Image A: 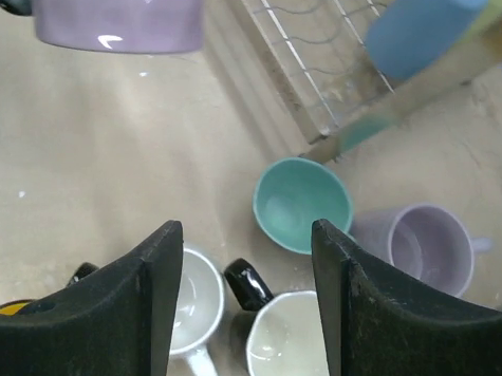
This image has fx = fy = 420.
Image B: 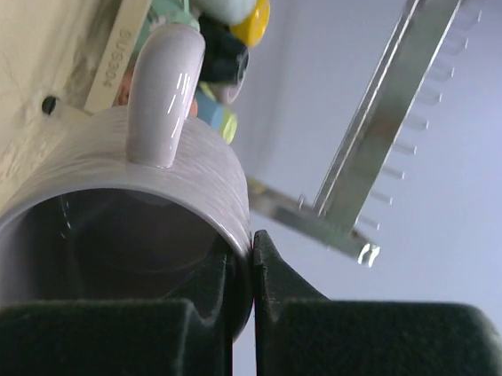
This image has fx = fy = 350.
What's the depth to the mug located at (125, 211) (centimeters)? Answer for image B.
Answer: Approx. 16.3 centimetres.
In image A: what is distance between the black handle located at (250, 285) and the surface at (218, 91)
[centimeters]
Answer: Approx. 22.5 centimetres.
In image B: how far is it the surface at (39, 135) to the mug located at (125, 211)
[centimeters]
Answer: Approx. 31.4 centimetres.
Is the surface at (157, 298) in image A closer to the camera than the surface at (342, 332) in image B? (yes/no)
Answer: No.
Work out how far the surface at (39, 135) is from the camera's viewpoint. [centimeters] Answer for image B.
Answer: Approx. 40.4 centimetres.
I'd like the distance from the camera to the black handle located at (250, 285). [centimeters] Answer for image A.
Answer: Approx. 30.7 centimetres.
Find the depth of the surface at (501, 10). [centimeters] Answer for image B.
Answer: Approx. 74.5 centimetres.
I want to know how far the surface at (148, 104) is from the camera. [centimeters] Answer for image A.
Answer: Approx. 42.0 centimetres.
